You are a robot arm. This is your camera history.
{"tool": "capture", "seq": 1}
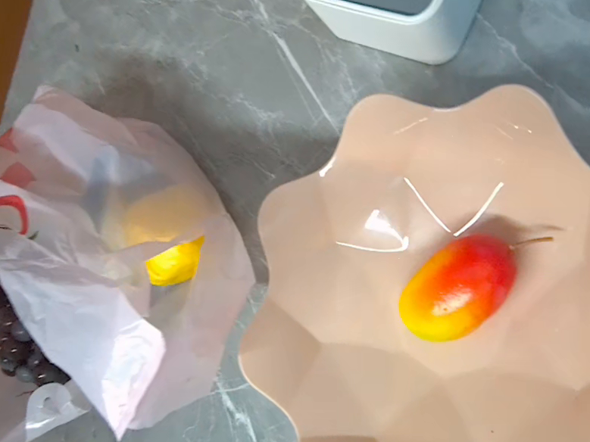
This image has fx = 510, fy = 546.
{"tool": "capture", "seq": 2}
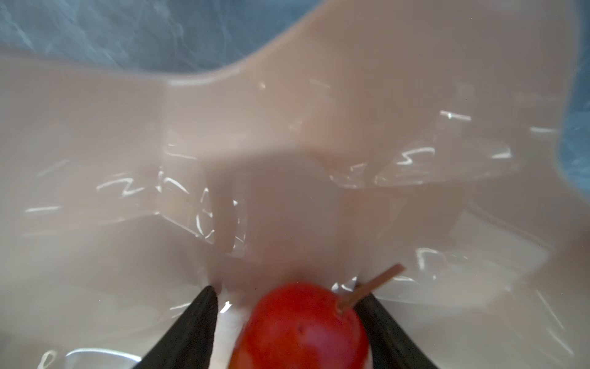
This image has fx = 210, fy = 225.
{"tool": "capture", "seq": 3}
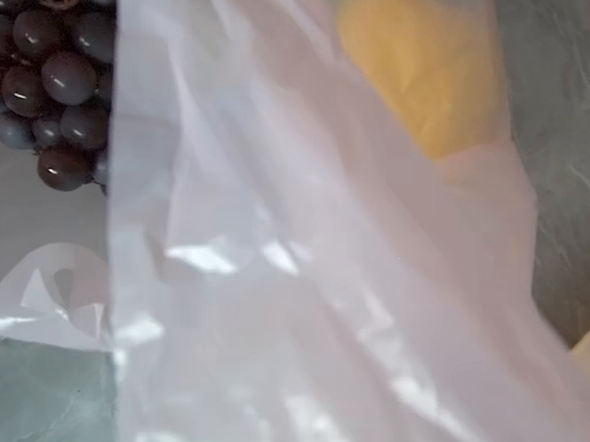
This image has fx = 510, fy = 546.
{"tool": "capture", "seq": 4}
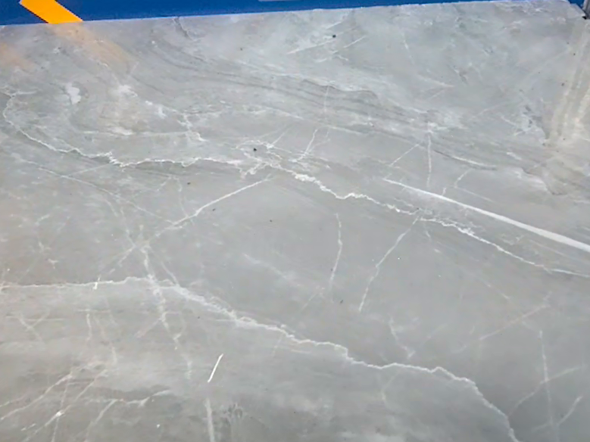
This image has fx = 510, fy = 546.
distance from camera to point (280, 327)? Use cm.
about 21.8 cm

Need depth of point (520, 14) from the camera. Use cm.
about 40.1 cm

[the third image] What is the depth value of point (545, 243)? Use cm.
about 21.4 cm

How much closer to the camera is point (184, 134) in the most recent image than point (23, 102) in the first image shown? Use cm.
35.6 cm

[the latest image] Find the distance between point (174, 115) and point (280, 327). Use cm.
about 16.4 cm

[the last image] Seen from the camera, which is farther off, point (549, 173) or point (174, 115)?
point (174, 115)

